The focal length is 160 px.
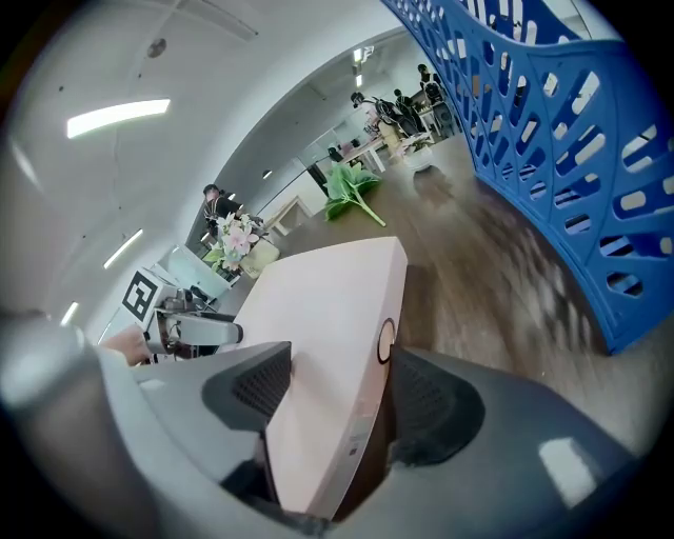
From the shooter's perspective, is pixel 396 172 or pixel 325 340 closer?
pixel 325 340

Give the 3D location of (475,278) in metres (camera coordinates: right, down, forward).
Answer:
(0.103, 0.008, 0.099)

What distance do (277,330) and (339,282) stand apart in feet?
0.21

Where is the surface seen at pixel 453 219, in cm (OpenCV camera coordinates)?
(12.6, -5.4, 15.1)

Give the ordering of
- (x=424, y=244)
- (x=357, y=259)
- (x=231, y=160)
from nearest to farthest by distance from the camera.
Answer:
(x=357, y=259), (x=424, y=244), (x=231, y=160)

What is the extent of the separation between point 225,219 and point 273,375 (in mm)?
477

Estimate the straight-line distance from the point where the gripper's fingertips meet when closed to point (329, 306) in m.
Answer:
0.03

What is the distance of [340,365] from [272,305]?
3.53 inches

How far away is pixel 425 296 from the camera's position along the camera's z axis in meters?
0.12

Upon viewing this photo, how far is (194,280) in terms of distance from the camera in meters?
4.37

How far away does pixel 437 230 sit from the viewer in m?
0.16

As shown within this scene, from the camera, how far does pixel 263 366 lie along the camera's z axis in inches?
2.62

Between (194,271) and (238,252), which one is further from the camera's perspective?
(194,271)

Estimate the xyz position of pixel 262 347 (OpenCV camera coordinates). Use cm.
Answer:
(-4.3, 4.5, 7.8)

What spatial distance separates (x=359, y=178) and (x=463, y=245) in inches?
12.34

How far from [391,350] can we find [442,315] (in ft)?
0.15

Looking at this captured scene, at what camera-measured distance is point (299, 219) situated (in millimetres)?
2751

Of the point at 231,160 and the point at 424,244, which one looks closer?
the point at 424,244

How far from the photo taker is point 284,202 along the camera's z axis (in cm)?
271.6

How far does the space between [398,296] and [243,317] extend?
163 mm

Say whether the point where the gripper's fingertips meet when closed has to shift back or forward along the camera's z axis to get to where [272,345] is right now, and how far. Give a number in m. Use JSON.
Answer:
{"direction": "back", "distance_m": 0.023}

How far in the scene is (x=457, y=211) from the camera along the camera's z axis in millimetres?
154

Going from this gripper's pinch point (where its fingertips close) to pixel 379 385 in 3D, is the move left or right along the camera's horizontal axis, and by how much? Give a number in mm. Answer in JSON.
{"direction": "right", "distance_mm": 32}

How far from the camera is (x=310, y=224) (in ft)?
1.62

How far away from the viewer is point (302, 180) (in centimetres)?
242.2

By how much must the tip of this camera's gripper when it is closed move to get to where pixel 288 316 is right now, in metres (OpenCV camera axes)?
(-0.035, -0.013, 0.017)

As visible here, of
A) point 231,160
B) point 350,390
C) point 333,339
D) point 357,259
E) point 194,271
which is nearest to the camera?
point 350,390
